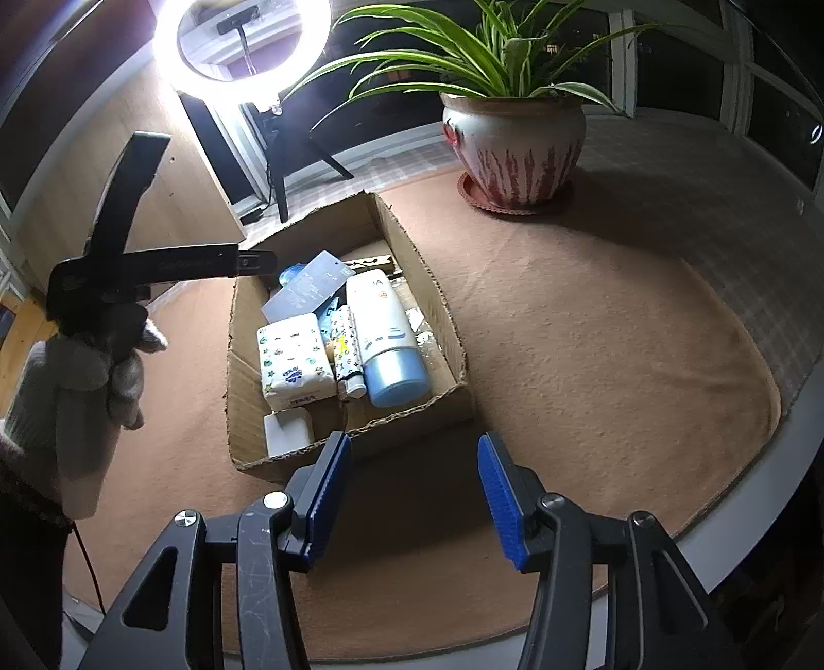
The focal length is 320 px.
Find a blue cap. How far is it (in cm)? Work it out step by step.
Position in the image: (396, 375)
Endpoints: (366, 384), (426, 370)
Size in pixels = √((426 − 366)² + (384 − 370)²) = 62 px
Physical size ≈ 4.3 cm
Depth = focal length × physical size ÷ size in pixels = 320 × 4.3 ÷ 62 = 22.2 cm
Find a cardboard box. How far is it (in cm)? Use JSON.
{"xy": [359, 227], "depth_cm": 34.8}
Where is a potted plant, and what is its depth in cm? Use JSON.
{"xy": [513, 117], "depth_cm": 22.1}
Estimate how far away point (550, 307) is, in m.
0.262
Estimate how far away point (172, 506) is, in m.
0.240
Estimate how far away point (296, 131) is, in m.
0.486
